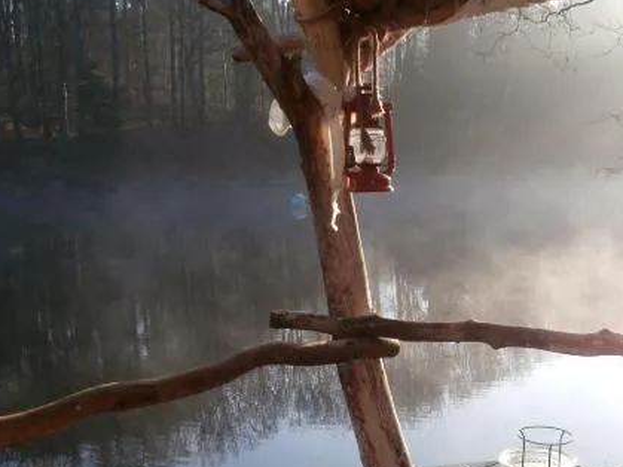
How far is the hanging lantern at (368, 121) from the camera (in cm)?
219.7
